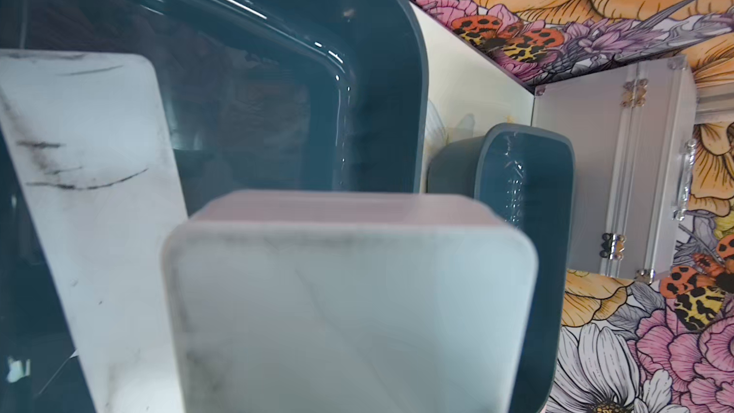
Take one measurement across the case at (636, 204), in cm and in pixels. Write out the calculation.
Physical span ≈ 25.1 cm
Edge pixels: (605, 71), (654, 277)
Span in the image = √((654 - 605)² + (277 - 71)²) = 212 px
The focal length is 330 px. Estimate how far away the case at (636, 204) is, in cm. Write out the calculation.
Distance from the camera = focal length · physical span / span in the image = 330 · 25.1 / 212 = 39.1 cm
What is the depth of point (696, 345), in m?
0.491
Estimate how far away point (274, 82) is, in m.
0.232
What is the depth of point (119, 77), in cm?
15.9
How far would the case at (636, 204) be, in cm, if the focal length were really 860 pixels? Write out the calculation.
Distance from the camera = focal length · physical span / span in the image = 860 · 25.1 / 212 = 101.8 cm
